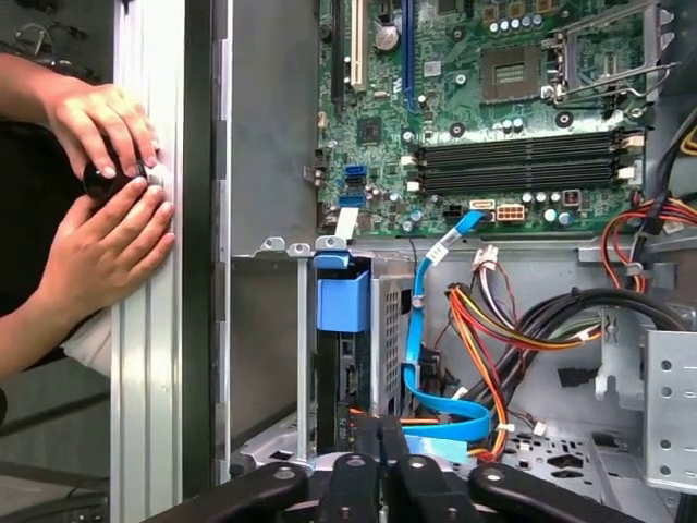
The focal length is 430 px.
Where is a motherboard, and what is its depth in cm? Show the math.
Pixel: (499, 108)
Edges: (318, 118), (648, 118)
Apparent span = 648 − 318 = 330 px
True span ≈ 24.1 cm
Depth = focal length × true span ÷ apparent span = 430 × 24.1 ÷ 330 = 31.4 cm
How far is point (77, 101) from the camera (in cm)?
41.7
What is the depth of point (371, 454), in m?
0.13
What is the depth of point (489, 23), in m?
0.32
